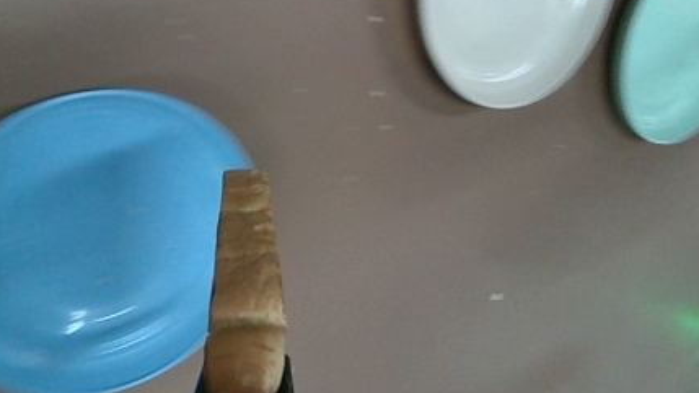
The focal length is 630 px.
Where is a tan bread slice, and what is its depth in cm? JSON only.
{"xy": [243, 366], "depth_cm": 13.0}
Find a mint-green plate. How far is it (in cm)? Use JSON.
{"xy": [690, 26], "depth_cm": 61.9}
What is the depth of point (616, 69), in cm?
57.5
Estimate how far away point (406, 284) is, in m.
0.539
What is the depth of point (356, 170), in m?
0.476
